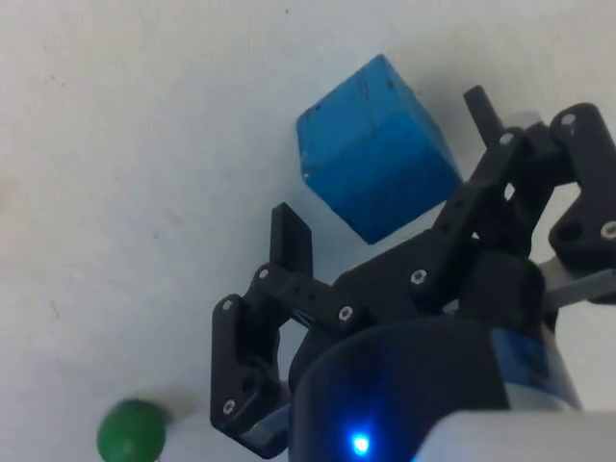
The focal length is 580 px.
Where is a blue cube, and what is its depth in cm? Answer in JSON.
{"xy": [376, 145], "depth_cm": 22.7}
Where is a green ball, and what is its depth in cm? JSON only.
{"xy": [132, 433], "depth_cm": 37.7}
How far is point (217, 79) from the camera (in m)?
0.256
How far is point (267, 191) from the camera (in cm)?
29.7
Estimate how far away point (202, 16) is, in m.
0.238
